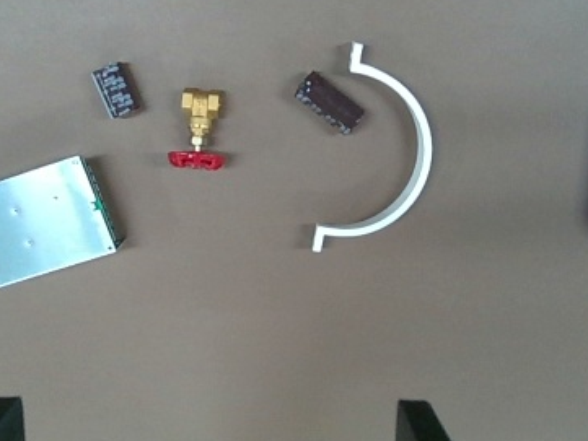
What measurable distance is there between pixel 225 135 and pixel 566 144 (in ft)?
1.06

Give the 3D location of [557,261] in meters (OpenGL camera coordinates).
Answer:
(0.260, -0.040, -0.645)

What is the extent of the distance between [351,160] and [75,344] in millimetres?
347

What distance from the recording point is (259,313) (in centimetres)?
65.5

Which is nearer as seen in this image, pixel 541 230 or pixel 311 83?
pixel 311 83

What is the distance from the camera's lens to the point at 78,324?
25.76 inches

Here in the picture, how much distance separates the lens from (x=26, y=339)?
0.66m

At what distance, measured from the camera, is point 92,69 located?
0.58 metres

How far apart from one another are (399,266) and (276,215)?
0.441ft

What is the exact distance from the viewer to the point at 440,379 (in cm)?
68.0

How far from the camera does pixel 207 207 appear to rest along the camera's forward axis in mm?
622

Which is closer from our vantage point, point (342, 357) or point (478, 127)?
point (478, 127)

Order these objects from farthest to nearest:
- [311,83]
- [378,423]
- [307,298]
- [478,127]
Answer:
[378,423], [307,298], [478,127], [311,83]

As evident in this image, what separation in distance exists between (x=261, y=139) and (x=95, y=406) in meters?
0.34

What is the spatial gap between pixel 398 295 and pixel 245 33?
300 mm

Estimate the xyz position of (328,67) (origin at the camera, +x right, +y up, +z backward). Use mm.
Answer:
(31, 143, -587)

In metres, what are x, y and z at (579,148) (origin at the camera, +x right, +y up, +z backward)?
(0.269, 0.069, -0.614)

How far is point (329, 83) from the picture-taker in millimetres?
574

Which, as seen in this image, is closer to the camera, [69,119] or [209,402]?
[69,119]

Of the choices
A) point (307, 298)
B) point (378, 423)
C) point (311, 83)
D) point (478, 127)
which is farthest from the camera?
point (378, 423)

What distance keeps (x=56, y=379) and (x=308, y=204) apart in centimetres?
33.4

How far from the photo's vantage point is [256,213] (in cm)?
62.5

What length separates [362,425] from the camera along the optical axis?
0.69m
